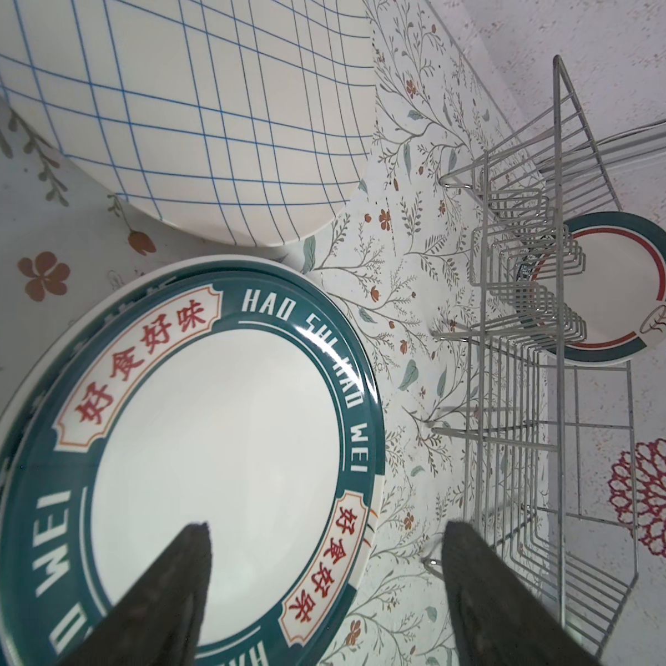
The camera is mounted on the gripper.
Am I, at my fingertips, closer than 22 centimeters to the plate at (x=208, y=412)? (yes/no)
Yes.
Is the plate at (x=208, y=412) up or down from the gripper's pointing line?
Down.
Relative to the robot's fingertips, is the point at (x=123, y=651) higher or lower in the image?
Lower.
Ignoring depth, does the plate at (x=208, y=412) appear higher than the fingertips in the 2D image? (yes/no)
Yes.
